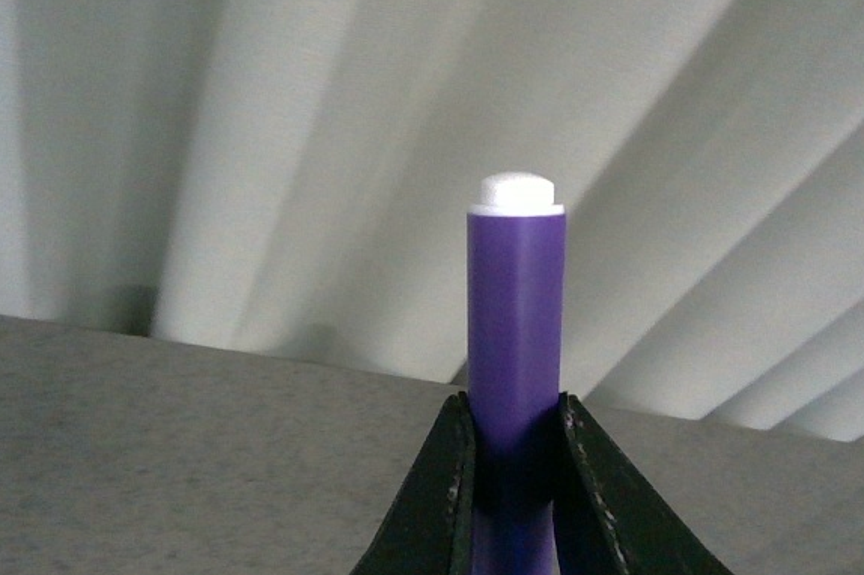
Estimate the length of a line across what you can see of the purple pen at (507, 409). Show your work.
True size ≈ 1.3 cm
Edges: (471, 409), (554, 409)
Apparent size = 554 - 471 = 83 px
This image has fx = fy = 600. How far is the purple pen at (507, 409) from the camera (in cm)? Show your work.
Depth = focal length * true size / apparent size = 600 * 1.3 / 83 = 9.4 cm
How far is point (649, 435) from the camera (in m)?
0.574
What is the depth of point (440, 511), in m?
0.070
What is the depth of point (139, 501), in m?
0.332
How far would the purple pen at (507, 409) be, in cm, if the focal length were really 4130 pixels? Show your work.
Depth = focal length * true size / apparent size = 4130 * 1.3 / 83 = 64.7 cm
